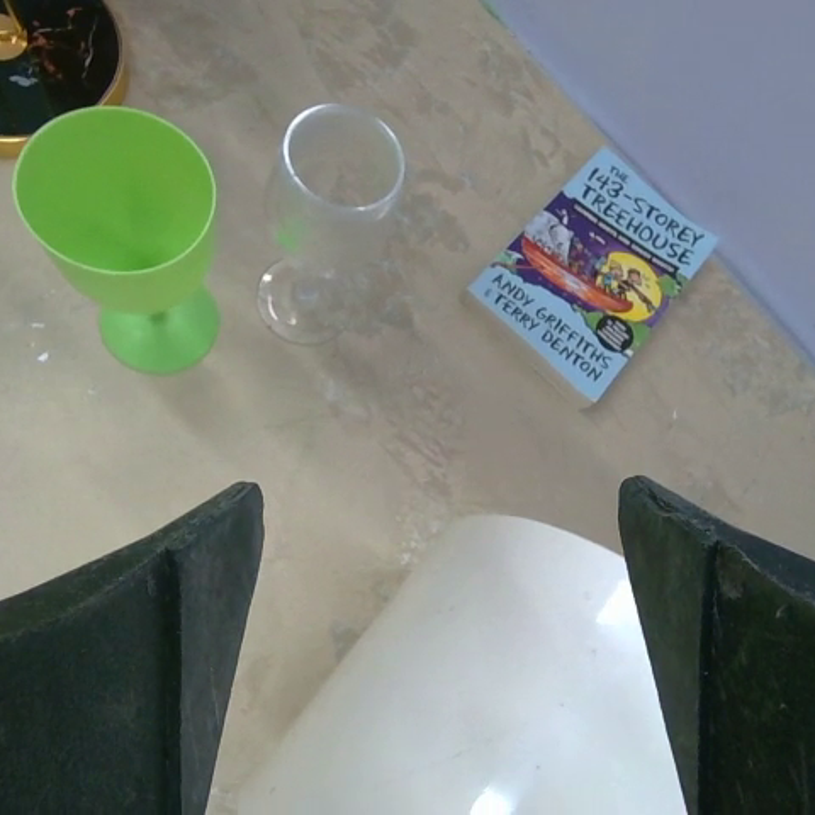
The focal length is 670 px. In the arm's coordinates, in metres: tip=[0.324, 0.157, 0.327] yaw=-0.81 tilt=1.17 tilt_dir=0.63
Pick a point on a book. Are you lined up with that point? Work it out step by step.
Book: pixel (581, 287)
Where the gripper would land if lowered vertically: (299, 558)
Gap right in the image ≈ 0.207 m
Gap up in the image ≈ 0.210 m
Image right, in the arm's axes = (cos(yaw), sin(yaw)) = (cos(-0.81), sin(-0.81)) = (0.689, -0.724)
Image up, in the arm's axes = (-sin(yaw), cos(yaw)) = (0.724, 0.689)
Move = gap right * image right + gap up * image up = 0.207 * (0.689, -0.724) + 0.210 * (0.724, 0.689) = (0.295, -0.005) m
Goal = tip + move = (0.324, 0.157) + (0.295, -0.005) = (0.619, 0.152) m
Length of the move = sqrt(0.295^2 + (-0.005)^2) = 0.295 m
Lined up (within 0.02 m)? 0.295 >= 0.02, so no
